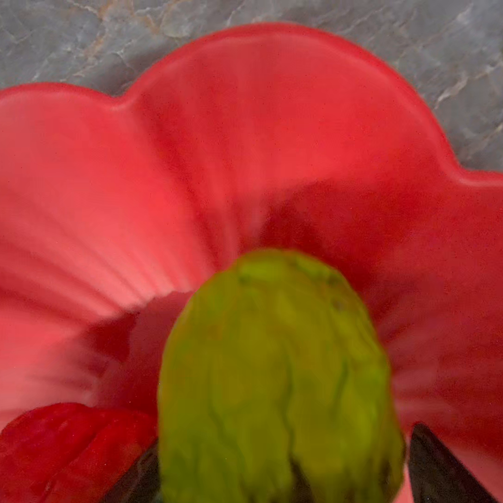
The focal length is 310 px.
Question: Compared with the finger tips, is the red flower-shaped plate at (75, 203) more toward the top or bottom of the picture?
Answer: top

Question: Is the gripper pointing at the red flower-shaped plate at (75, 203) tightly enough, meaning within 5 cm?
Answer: no

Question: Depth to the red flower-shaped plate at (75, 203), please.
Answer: 10.3 cm

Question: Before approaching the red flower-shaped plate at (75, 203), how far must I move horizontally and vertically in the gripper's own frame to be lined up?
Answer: left: 7.0 cm / up: 5.9 cm

